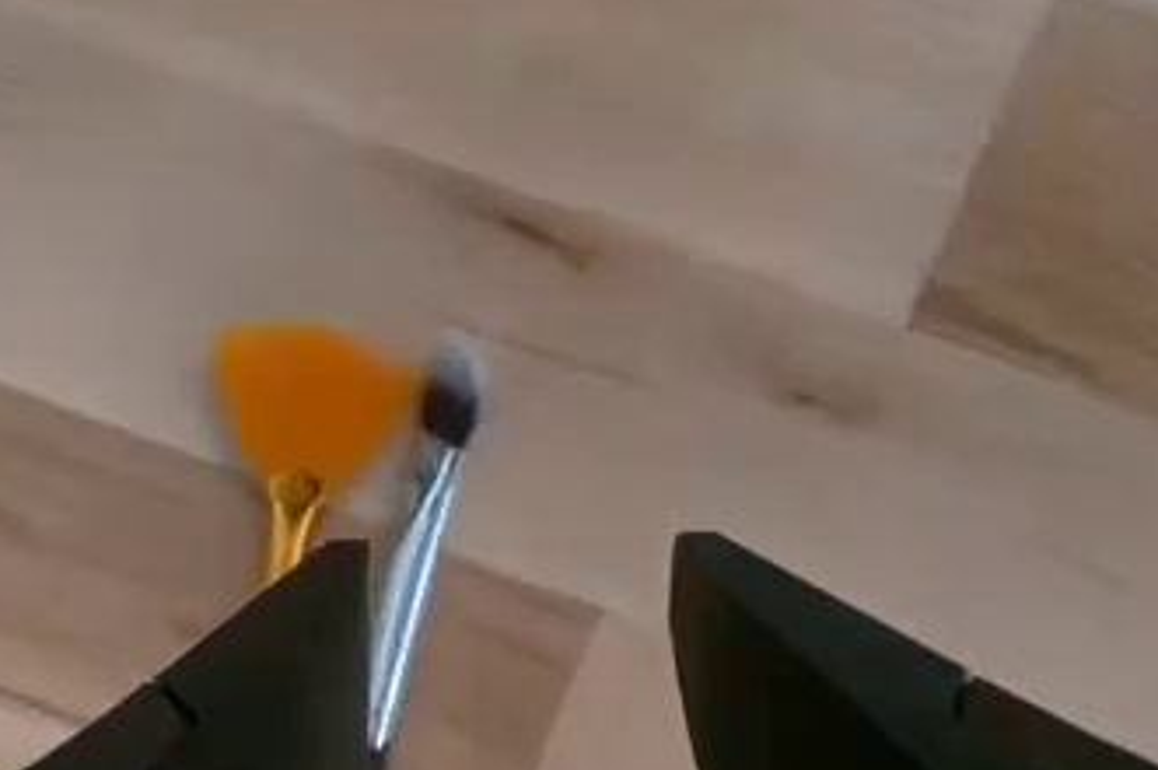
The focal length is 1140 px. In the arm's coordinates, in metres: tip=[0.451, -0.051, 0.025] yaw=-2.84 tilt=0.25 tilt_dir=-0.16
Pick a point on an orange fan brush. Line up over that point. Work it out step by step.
Orange fan brush: pixel (309, 400)
Where the gripper would land: (572, 485)
Gap right in the image ≈ -0.032 m
Gap up in the image ≈ 0.009 m
Image right, in the arm's axes = (cos(yaw), sin(yaw)) = (cos(-2.84), sin(-2.84)) = (-0.955, -0.297)
Image up, in the arm's axes = (-sin(yaw), cos(yaw)) = (0.297, -0.955)
Move = gap right * image right + gap up * image up = -0.032 * (-0.955, -0.297) + 0.009 * (0.297, -0.955) = (0.033, 0.001) m
Target = tip + move = (0.451, -0.051) + (0.033, 0.001) = (0.484, -0.050) m
Distance to move = sqrt(0.033^2 + 0.001^2) = 0.033 m
Lined up already (within 0.02 m)? 0.033 >= 0.02, so no
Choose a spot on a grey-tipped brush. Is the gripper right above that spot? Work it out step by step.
Grey-tipped brush: pixel (428, 502)
Where the gripper would land: (572, 485)
Gap right in the image ≈ -0.017 m
Gap up in the image ≈ -0.003 m
Image right, in the arm's axes = (cos(yaw), sin(yaw)) = (cos(-2.84), sin(-2.84)) = (-0.955, -0.297)
Image up, in the arm's axes = (-sin(yaw), cos(yaw)) = (0.297, -0.955)
Move = gap right * image right + gap up * image up = -0.017 * (-0.955, -0.297) + (-0.003) * (0.297, -0.955) = (0.015, 0.008) m
Target = tip + move = (0.451, -0.051) + (0.015, 0.008) = (0.466, -0.043) m
Distance to move = sqrt(0.015^2 + 0.008^2) = 0.017 m
Lined up (within 0.02 m)? 0.017 < 0.02, so yes
